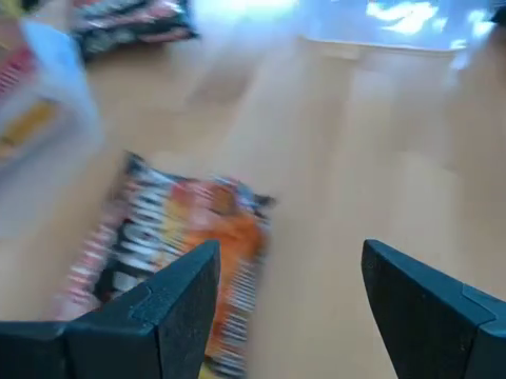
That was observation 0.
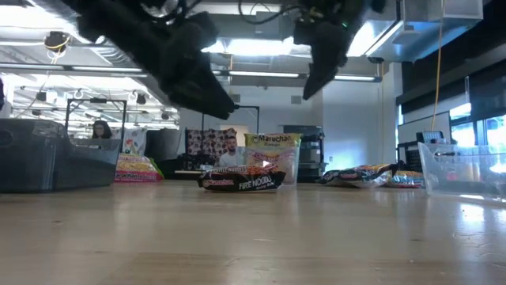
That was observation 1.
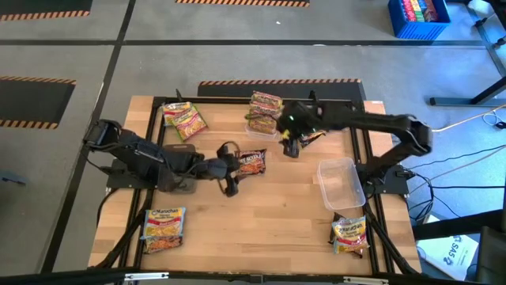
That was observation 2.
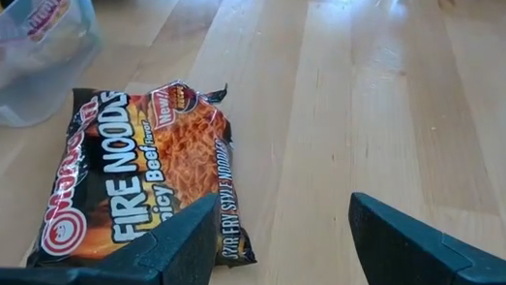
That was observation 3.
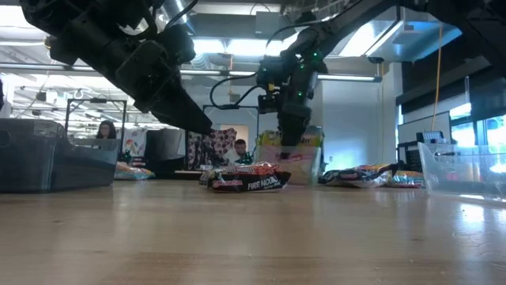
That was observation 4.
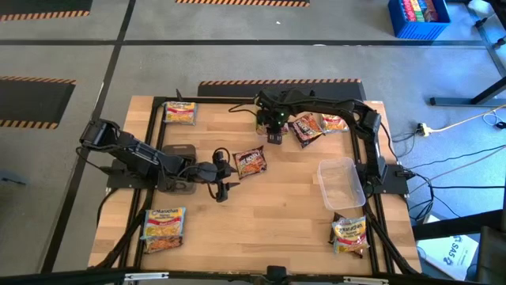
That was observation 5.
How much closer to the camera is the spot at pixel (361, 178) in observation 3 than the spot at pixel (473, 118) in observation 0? 88 mm
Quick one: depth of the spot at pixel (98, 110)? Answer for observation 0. 311 mm
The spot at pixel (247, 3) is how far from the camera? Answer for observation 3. 349 mm
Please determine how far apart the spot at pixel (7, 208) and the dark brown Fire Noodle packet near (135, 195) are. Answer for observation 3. 102 mm
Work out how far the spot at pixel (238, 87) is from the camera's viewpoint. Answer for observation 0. 328 mm
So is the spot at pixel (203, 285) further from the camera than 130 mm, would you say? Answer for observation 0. no
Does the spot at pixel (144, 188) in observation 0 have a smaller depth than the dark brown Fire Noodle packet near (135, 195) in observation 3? no
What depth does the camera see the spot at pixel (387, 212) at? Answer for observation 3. 86 mm
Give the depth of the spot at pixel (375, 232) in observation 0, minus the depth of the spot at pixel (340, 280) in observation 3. 63 mm
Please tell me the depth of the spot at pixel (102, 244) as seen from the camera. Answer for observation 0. 192 mm
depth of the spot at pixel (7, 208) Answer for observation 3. 199 mm
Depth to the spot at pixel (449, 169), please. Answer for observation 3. 219 mm
